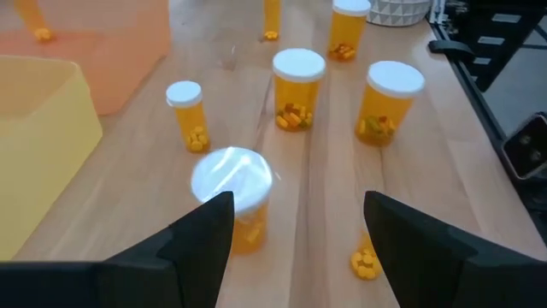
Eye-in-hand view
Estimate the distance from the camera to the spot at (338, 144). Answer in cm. about 26.2 cm
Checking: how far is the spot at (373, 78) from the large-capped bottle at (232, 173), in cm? about 14.3 cm
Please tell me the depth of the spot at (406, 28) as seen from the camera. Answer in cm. about 42.8 cm
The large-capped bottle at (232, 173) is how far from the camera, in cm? about 15.5 cm
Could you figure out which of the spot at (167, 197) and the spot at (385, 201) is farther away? the spot at (167, 197)
